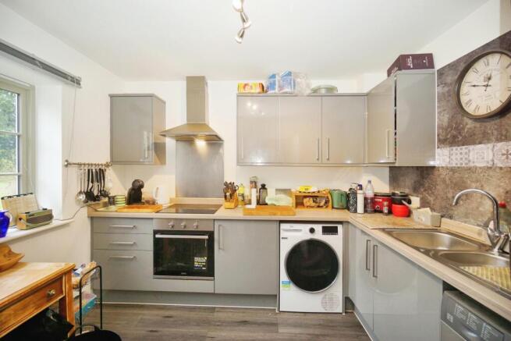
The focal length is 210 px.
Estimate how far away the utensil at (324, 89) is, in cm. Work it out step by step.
Endpoints: (311, 89), (337, 89)
Actual size: about 30.2 cm
Size in pixels = 337 - 311 = 26 px
Depth = focal length * actual size / size in pixels = 210 * 30.2 / 26 = 243.9 cm
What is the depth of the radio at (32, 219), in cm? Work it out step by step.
Endpoints: (16, 224), (53, 215)
Actual size: about 31.1 cm
Size in pixels = sqrt((53 - 16)^2 + (224 - 215)^2) = 38 px
Depth = focal length * actual size / size in pixels = 210 * 31.1 / 38 = 171.9 cm
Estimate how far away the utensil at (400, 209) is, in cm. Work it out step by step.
Endpoints: (391, 210), (410, 210)
Actual size: about 18.1 cm
Size in pixels = 410 - 391 = 19 px
Depth = focal length * actual size / size in pixels = 210 * 18.1 / 19 = 200.1 cm
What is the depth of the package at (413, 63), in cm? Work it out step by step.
Endpoints: (387, 69), (434, 61)
Actual size: about 41.9 cm
Size in pixels = sqrt((434 - 387)^2 + (69 - 61)^2) = 48 px
Depth = focal length * actual size / size in pixels = 210 * 41.9 / 48 = 183.3 cm
